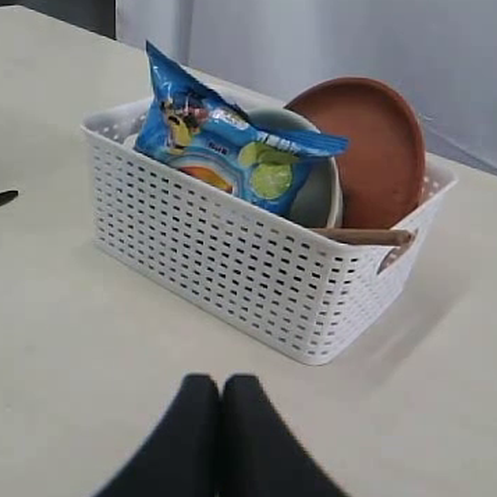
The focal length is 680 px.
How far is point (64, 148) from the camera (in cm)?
63.2
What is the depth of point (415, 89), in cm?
94.7
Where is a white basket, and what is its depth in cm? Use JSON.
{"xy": [297, 290], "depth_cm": 38.2}
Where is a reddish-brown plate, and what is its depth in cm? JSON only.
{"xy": [380, 164], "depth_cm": 43.6}
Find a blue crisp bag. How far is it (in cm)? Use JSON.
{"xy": [195, 132], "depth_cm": 40.0}
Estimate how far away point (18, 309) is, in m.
0.430
